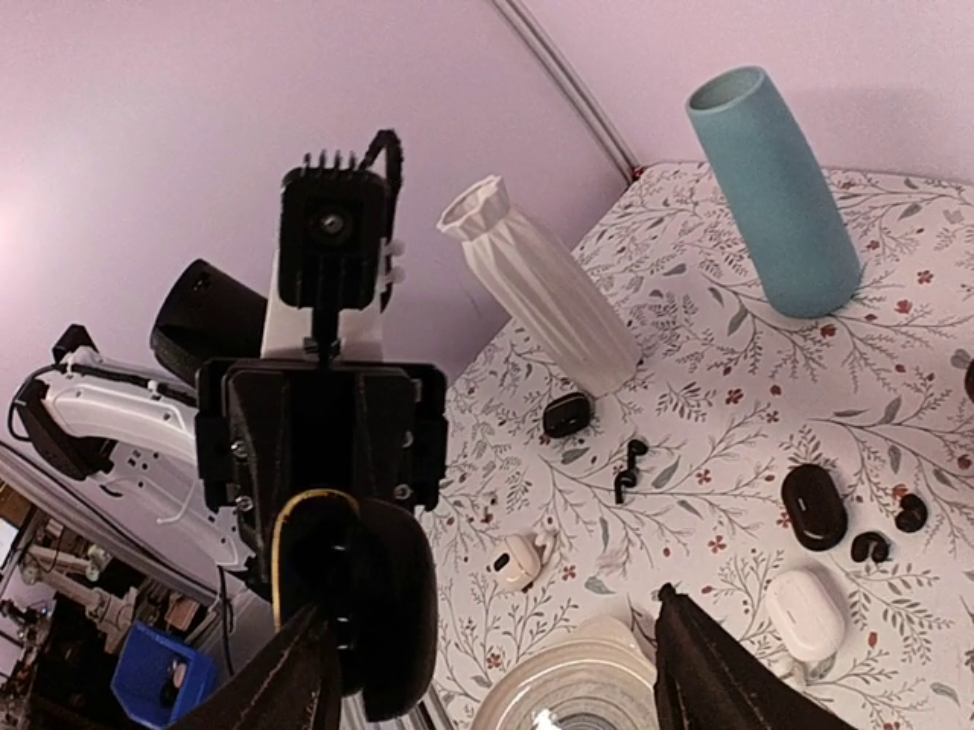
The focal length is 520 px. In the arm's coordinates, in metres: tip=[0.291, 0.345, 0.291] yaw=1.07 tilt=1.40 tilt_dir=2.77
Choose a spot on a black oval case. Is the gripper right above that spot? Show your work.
Black oval case: pixel (810, 495)
Where the gripper would land: (777, 728)
Gap right in the image ~ 0.073 m
Gap up in the image ~ 0.137 m
Image right, in the arm's axes = (cos(yaw), sin(yaw)) = (cos(1.07), sin(1.07)) = (0.480, 0.877)
Image up, in the arm's axes = (-sin(yaw), cos(yaw)) = (-0.877, 0.480)
Move = gap right * image right + gap up * image up = 0.073 * (0.480, 0.877) + 0.137 * (-0.877, 0.480) = (-0.085, 0.130) m
Target = tip + move = (0.291, 0.345) + (-0.085, 0.130) = (0.206, 0.475) m
Distance to move = sqrt((-0.085)**2 + 0.130**2) = 0.155 m
Lined up (within 0.02 m)? 0.155 >= 0.02, so no
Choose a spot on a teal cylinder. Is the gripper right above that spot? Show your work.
Teal cylinder: pixel (769, 175)
Where the gripper would land: (777, 728)
Gap right in the image ~ 0.165 m
Gap up in the image ~ 0.296 m
Image right, in the arm's axes = (cos(yaw), sin(yaw)) = (cos(1.07), sin(1.07)) = (0.480, 0.877)
Image up, in the arm's axes = (-sin(yaw), cos(yaw)) = (-0.877, 0.480)
Move = gap right * image right + gap up * image up = 0.165 * (0.480, 0.877) + 0.296 * (-0.877, 0.480) = (-0.180, 0.287) m
Target = tip + move = (0.291, 0.345) + (-0.180, 0.287) = (0.111, 0.632) m
Distance to move = sqrt((-0.180)**2 + 0.287**2) = 0.339 m
Lined up (within 0.02 m)? 0.339 >= 0.02, so no
